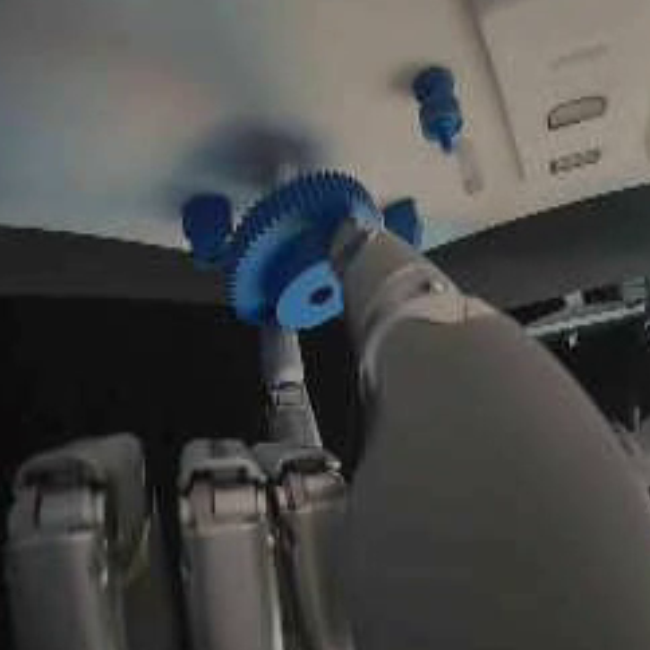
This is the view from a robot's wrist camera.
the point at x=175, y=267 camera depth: 22.1 centimetres
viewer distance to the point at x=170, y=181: 13.7 centimetres
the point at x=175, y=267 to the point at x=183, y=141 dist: 11.4 centimetres
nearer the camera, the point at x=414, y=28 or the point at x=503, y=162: the point at x=414, y=28
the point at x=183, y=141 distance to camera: 11.8 centimetres
